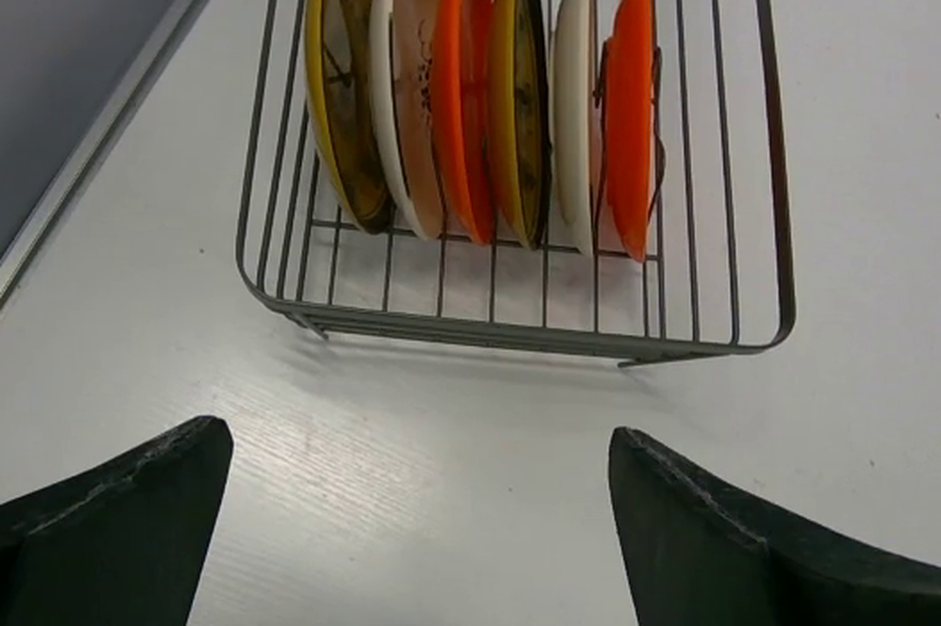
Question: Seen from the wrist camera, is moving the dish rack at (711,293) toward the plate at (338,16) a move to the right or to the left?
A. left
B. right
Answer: A.

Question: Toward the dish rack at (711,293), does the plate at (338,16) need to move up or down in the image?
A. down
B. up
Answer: A.

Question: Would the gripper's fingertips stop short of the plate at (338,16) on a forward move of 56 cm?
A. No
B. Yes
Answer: A.

